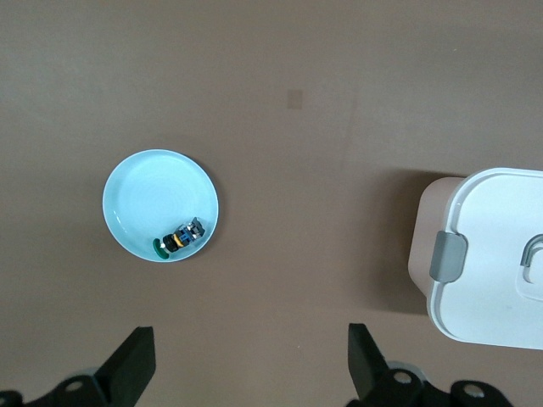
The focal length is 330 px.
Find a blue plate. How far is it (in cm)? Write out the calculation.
Pixel: (157, 190)
Opposite edges: (103, 205), (217, 205)
Size in pixels = 217 − 103 = 114 px
Actual size ≈ 18.5 cm
Distance from the camera = focal length × actual size / size in pixels = 330 × 18.5 / 114 = 53.6 cm
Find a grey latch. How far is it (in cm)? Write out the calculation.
Pixel: (451, 246)
Opposite edges: (443, 282), (453, 233)
Size in pixels = √((453 − 443)² + (282 − 233)²) = 50 px
Actual size ≈ 6.3 cm
Distance from the camera = focal length × actual size / size in pixels = 330 × 6.3 / 50 = 41.6 cm
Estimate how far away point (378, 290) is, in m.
0.582
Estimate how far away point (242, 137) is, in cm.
52.9
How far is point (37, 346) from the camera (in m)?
0.587
